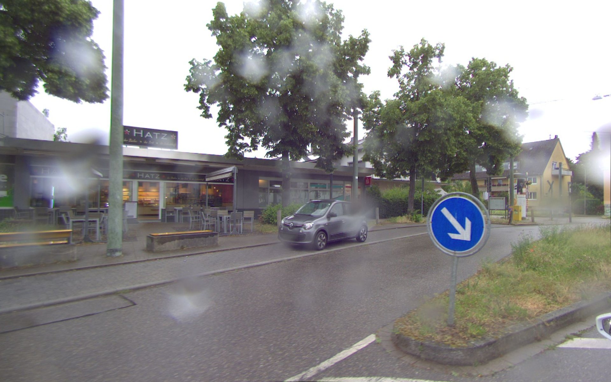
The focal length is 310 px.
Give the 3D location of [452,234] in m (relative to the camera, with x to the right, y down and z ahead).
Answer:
(1.60, 0.43, 3.46)

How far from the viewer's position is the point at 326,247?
33.2 feet

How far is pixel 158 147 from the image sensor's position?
17104mm

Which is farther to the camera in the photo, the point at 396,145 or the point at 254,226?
the point at 396,145

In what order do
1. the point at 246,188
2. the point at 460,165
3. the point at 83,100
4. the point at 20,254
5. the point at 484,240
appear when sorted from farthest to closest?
the point at 460,165 → the point at 246,188 → the point at 83,100 → the point at 20,254 → the point at 484,240

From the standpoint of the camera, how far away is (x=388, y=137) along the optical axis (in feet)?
66.0

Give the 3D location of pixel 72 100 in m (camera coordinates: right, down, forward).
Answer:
(-9.75, -3.69, 12.97)

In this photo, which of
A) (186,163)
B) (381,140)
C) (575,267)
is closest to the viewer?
(575,267)

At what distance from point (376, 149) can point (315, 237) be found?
15.2 metres

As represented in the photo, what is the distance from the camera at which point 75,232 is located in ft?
40.0

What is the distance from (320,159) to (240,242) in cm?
953

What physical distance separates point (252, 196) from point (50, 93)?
1262 centimetres

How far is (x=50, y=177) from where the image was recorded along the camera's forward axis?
17.5 m

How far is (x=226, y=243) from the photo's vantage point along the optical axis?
999 centimetres

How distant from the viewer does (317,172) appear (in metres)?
24.0

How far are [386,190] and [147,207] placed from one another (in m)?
20.4

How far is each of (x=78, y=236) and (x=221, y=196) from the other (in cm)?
1272

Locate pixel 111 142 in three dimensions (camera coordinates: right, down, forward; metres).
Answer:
(-5.10, -1.26, 8.11)

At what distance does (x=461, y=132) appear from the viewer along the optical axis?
23117mm

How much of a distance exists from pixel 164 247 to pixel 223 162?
10.8m

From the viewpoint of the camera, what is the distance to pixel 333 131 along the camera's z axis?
55.6 ft

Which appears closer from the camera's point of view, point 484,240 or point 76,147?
point 484,240
